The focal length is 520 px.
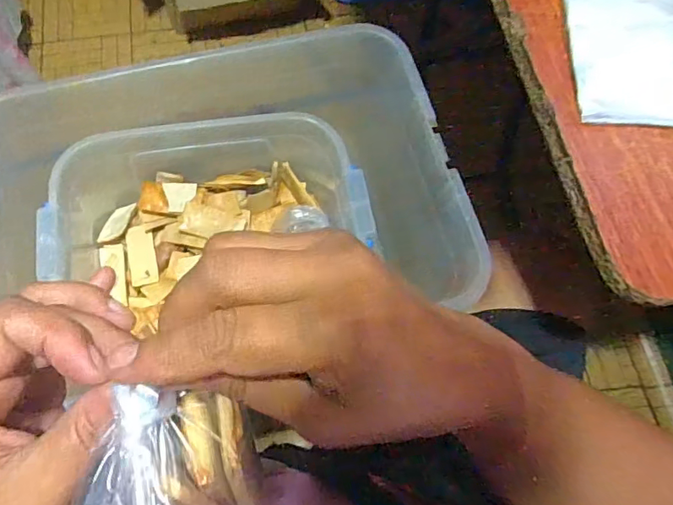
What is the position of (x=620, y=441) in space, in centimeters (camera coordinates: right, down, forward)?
(14.0, 9.3, 29.7)

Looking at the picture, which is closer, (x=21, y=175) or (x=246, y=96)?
(x=21, y=175)

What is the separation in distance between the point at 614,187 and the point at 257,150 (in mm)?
421

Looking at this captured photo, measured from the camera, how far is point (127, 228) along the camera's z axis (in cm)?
65.3

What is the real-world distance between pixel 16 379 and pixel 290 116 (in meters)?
0.446

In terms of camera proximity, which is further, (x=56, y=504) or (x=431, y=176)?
(x=431, y=176)

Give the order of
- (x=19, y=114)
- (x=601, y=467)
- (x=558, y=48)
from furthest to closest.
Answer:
(x=19, y=114) > (x=558, y=48) > (x=601, y=467)

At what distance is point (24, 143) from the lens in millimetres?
517

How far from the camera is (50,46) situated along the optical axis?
3.458 ft

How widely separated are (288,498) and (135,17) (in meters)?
1.103

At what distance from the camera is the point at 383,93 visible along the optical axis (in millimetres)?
612

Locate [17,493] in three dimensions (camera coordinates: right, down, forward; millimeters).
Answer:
(-109, 81, 171)

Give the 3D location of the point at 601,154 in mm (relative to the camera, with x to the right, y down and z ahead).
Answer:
(163, -64, 347)

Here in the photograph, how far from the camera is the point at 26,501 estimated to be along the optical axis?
0.171 m

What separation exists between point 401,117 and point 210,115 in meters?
0.237

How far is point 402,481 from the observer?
38.3 cm

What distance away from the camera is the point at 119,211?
66.9 cm

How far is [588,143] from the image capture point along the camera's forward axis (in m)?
0.349

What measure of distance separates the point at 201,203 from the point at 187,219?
1.10 inches

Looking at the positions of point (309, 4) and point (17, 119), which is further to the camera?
point (309, 4)

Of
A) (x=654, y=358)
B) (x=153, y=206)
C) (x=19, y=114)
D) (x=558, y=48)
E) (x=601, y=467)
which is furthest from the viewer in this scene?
(x=654, y=358)

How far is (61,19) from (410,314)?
1252mm

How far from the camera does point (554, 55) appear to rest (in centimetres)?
35.8
